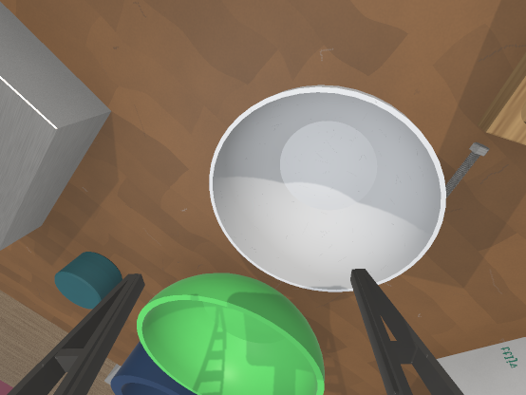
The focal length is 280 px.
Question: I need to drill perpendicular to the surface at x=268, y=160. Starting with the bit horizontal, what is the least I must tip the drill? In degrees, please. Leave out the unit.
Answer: 42

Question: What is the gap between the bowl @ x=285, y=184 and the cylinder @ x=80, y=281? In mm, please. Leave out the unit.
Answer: 157

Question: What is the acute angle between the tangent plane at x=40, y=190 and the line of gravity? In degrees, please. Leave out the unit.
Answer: 0

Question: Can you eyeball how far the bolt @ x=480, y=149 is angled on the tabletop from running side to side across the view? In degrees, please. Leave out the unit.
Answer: 75

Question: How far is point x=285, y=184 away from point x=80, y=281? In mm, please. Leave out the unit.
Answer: 183

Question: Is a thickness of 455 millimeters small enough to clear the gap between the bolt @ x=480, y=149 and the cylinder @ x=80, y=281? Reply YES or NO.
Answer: NO

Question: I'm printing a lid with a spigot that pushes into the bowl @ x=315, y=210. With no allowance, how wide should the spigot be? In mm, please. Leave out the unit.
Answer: 87

